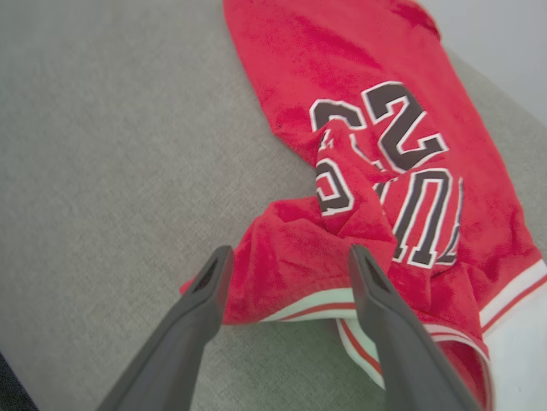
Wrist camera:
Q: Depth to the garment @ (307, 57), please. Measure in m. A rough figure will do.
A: roughly 0.24 m
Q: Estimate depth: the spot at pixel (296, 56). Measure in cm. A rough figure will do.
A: roughly 24 cm
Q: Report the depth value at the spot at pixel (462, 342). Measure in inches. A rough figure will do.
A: roughly 6 in
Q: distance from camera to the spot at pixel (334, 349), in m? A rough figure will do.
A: roughly 0.18 m
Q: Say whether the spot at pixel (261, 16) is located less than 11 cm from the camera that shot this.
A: no
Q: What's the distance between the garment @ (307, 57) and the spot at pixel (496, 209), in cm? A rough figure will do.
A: roughly 20 cm
